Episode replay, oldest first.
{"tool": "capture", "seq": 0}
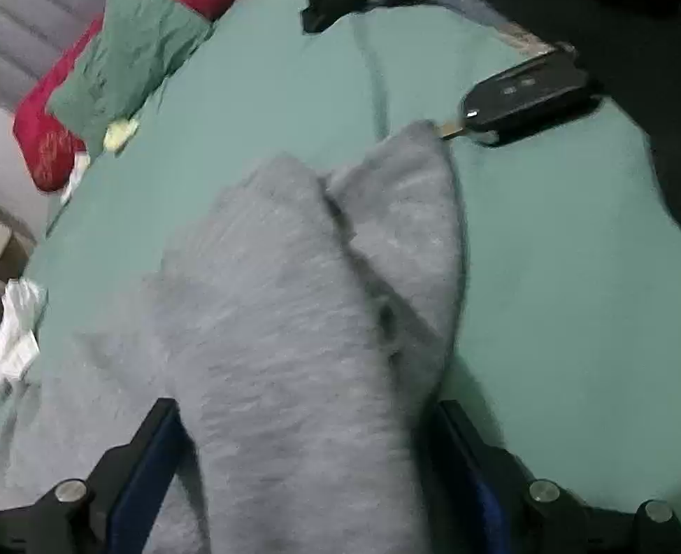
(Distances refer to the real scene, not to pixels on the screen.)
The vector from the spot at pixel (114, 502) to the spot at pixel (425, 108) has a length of 0.241 meters.
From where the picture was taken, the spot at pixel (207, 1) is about 1.005 meters away.
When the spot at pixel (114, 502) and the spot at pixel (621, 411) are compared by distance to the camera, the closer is the spot at pixel (114, 502).
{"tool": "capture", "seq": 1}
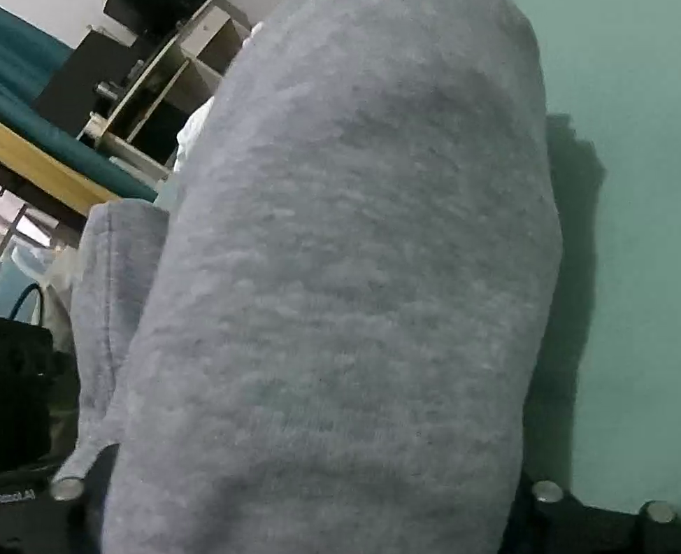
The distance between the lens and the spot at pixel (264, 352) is 0.066 meters.
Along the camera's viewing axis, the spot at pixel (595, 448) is 0.108 meters out.
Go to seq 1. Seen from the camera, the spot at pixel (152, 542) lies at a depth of 0.054 meters.
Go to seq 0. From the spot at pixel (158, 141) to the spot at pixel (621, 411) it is 0.709 meters.
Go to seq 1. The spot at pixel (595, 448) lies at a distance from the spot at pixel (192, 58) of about 1.829 meters.
